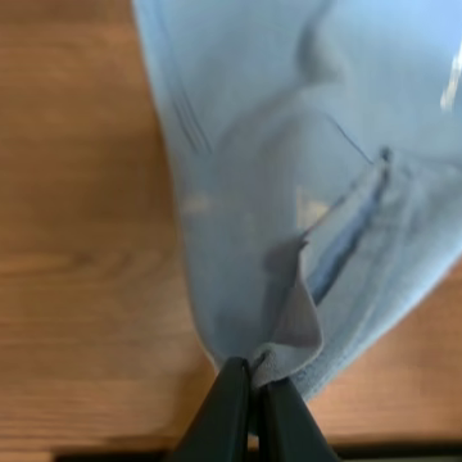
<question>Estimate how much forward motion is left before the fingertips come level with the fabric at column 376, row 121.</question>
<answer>About 228 millimeters, forward only.</answer>
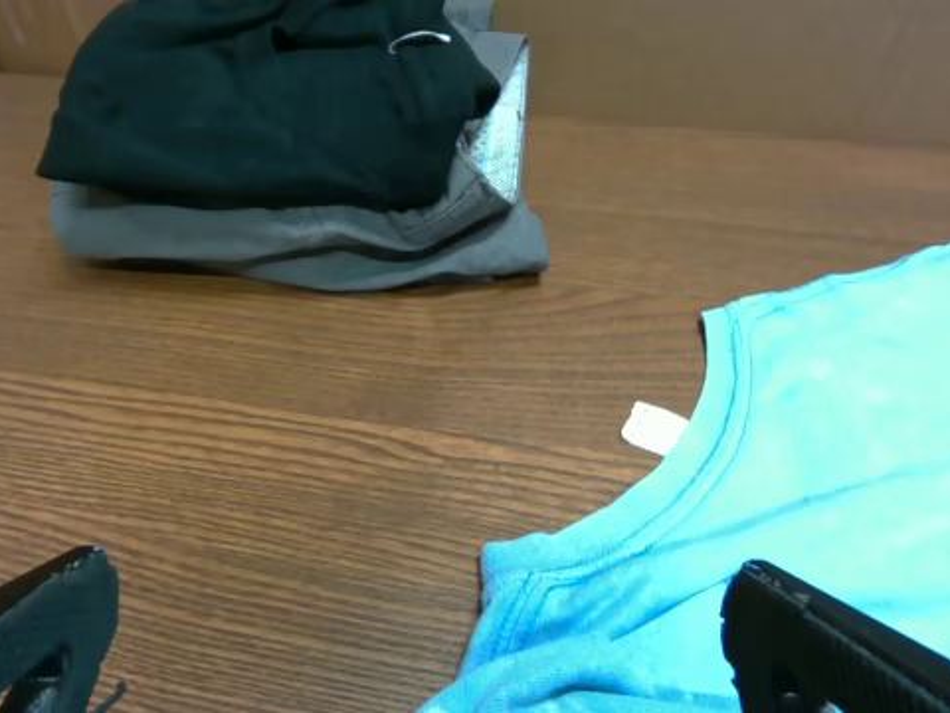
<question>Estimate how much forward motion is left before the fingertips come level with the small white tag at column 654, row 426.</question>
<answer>About 170 millimeters, forward only.</answer>
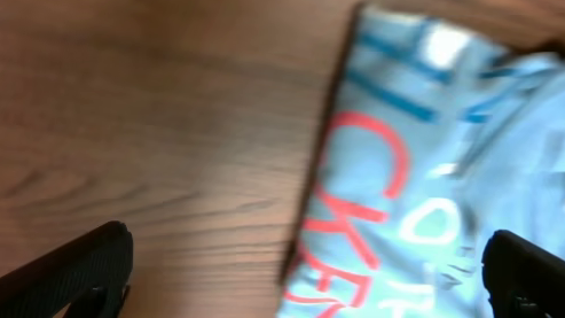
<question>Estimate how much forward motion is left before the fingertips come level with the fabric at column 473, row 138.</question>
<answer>About 97 millimeters, forward only.</answer>
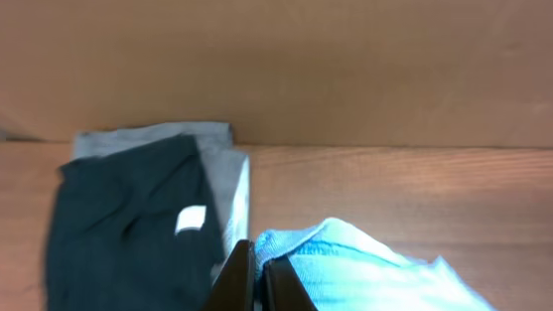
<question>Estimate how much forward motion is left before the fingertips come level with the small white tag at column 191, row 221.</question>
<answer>About 244 millimeters, forward only.</answer>
